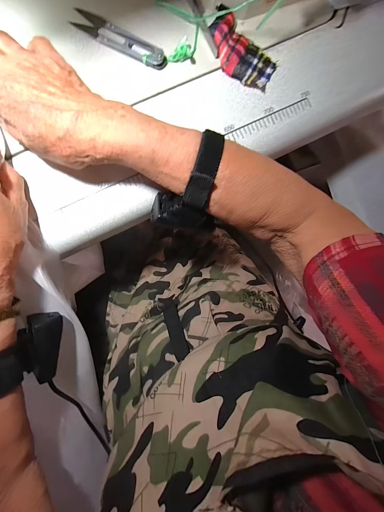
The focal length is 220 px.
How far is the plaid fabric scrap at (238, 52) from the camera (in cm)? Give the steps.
Edge pixels: (210, 24), (265, 89)
True span ~ 9.2 cm
Apparent span = sqrt((265 - 210)**2 + (89 - 24)**2) = 85 px
Distance = focal length * true span / apparent span = 220 * 9.2 / 85 = 23.8 cm
